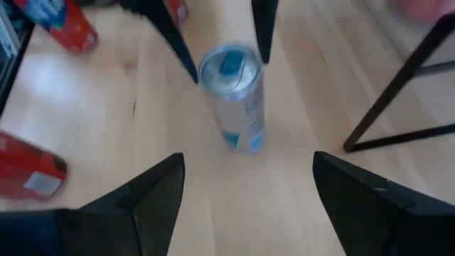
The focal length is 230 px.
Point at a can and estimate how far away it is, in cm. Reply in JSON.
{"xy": [231, 75], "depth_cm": 17.7}
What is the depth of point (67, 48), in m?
0.398
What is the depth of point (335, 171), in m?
0.089
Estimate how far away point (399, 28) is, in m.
0.348
